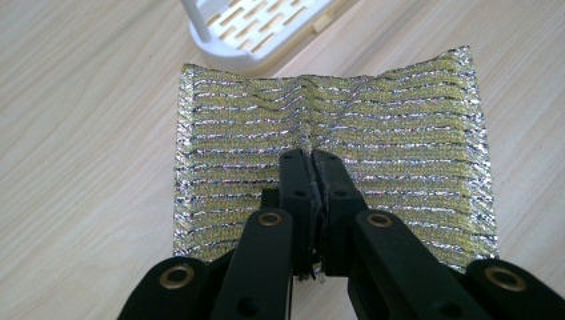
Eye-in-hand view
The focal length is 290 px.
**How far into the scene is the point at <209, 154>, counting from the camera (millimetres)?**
149

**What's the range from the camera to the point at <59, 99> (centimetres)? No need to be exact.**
22

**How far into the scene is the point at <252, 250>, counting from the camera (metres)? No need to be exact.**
0.06

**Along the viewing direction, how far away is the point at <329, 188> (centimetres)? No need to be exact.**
8

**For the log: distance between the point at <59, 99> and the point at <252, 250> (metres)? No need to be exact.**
0.24

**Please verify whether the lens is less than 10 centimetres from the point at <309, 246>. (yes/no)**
Yes

